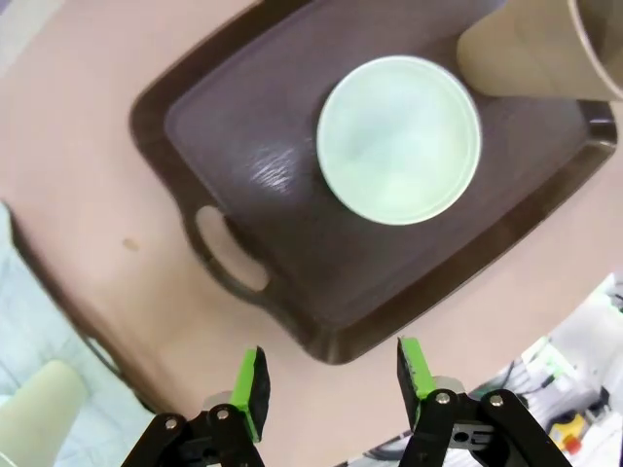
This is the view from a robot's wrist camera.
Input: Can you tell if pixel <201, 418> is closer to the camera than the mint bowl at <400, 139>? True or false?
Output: True
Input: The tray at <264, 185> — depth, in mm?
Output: 283 millimetres
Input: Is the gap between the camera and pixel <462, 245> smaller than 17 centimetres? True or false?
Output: False
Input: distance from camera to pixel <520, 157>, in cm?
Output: 31 centimetres
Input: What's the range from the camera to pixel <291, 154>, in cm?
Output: 28 centimetres
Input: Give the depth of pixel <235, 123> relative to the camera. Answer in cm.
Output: 27 centimetres
